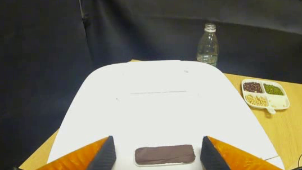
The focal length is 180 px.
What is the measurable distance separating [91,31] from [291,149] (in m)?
0.86

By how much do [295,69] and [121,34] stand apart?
774mm

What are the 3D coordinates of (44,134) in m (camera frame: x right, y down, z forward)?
(-0.503, 0.277, 0.712)

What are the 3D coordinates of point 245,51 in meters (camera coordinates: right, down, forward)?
(0.365, -0.139, 0.615)

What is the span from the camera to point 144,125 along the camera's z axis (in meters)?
0.20

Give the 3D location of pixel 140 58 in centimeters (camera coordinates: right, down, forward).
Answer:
(-4.6, -12.7, 74.9)

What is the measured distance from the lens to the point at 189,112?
0.697 feet

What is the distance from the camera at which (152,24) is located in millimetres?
652

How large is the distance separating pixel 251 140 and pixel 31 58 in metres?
0.72

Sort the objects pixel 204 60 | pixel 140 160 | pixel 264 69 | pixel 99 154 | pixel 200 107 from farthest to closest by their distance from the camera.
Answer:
1. pixel 264 69
2. pixel 204 60
3. pixel 200 107
4. pixel 140 160
5. pixel 99 154

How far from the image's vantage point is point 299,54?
536 mm

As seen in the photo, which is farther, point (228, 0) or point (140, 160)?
point (228, 0)

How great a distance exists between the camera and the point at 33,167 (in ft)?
0.91

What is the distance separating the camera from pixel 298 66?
22.30 inches

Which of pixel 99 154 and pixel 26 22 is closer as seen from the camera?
pixel 99 154

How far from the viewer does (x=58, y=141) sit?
0.17 meters

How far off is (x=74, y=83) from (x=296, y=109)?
2.829 feet

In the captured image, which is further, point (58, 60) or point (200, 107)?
point (58, 60)

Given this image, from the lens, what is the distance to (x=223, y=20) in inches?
22.57

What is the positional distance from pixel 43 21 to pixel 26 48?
5.19 inches

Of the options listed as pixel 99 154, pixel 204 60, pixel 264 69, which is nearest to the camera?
pixel 99 154

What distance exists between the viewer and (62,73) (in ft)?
2.33

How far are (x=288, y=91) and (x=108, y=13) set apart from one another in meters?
0.77
